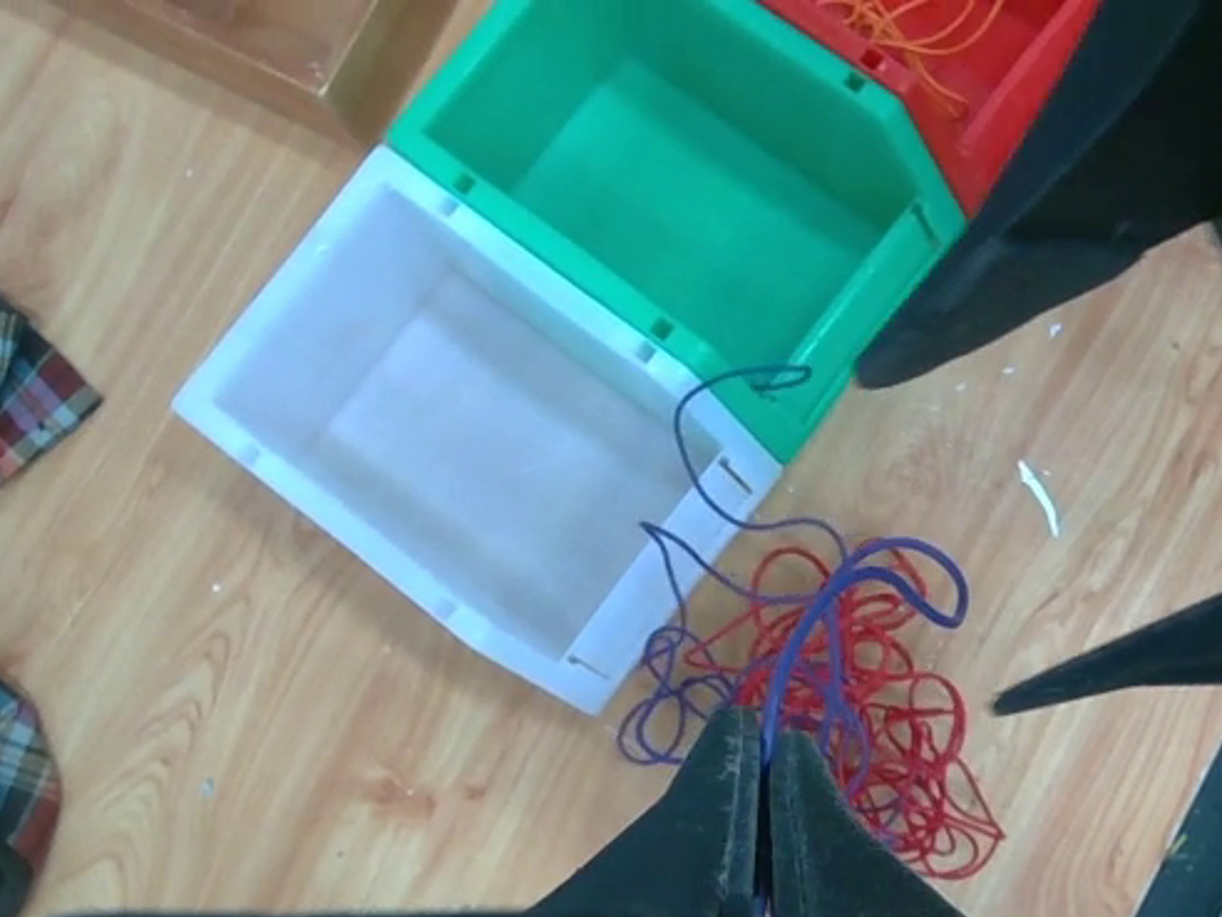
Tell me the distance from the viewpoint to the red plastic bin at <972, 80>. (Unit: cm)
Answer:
The camera is 44.8 centimeters from the red plastic bin at <972, 80>.
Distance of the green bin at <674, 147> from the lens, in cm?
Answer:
Close to 45.7 centimeters.
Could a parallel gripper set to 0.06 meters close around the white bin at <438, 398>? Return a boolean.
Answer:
false
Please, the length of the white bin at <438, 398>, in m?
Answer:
I'd put the white bin at <438, 398> at 0.173 meters.
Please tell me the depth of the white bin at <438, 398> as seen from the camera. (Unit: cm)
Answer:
I'd estimate 45.1 centimeters.
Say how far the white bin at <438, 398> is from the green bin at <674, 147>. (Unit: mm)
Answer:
About 147 millimeters apart.
